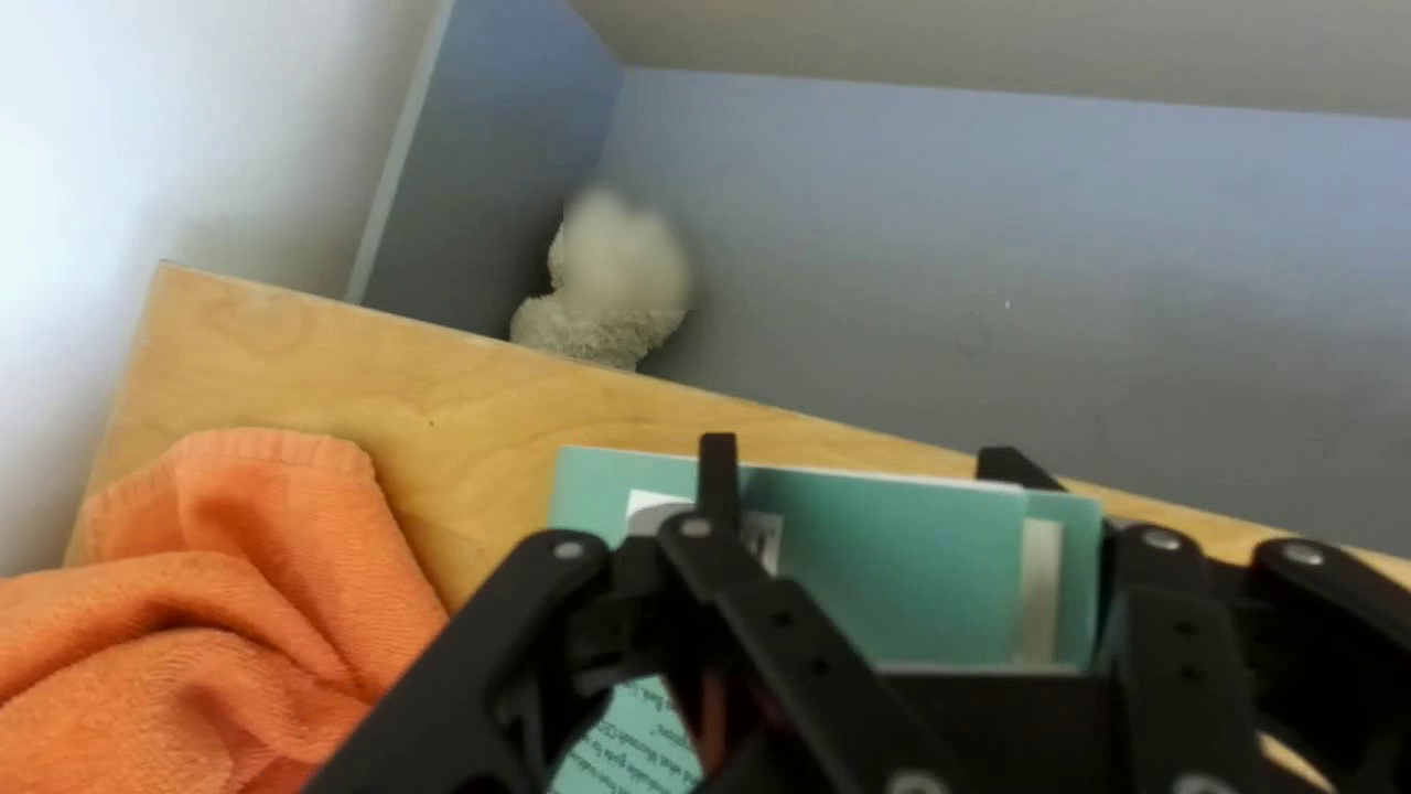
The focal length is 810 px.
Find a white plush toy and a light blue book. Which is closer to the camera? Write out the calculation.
White plush toy: at (610, 315), depth ≈ 45.4 cm
Light blue book: at (850, 538), depth ≈ 14.8 cm
Comparison: 14.8 < 45.4
Answer: light blue book
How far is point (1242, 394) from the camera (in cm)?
39.2
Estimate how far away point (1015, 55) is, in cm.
41.7
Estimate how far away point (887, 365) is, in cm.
46.1
